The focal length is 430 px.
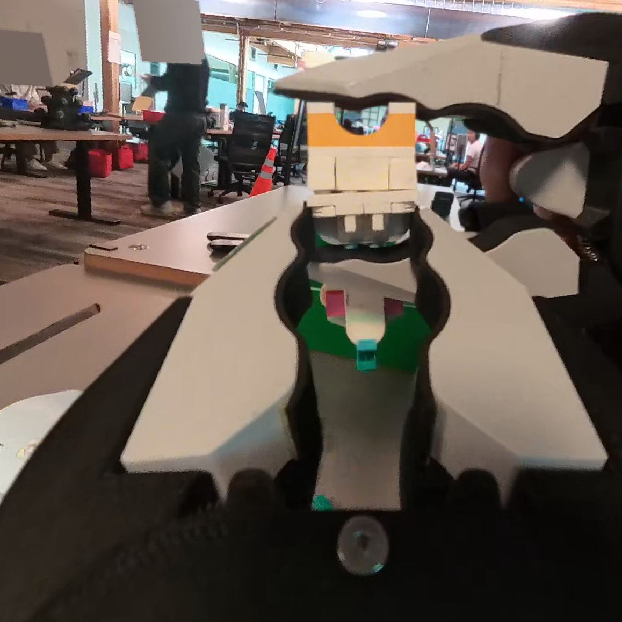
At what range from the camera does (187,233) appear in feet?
3.269

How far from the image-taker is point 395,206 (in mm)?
122

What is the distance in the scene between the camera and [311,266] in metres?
0.141

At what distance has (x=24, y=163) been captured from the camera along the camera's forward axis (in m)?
5.084

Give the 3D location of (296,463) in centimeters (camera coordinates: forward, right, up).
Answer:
(41.1, -0.8, -12.9)

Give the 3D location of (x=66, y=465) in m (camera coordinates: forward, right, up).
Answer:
(0.071, -0.034, -0.021)

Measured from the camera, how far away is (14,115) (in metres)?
4.485

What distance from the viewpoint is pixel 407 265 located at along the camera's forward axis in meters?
0.136

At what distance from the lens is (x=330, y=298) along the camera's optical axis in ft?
0.553

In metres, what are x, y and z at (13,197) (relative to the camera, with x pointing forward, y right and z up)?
(4.046, -2.540, 1.038)

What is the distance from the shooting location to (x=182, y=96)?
13.350 feet

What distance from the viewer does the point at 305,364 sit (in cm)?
8.1

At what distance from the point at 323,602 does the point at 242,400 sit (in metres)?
0.032
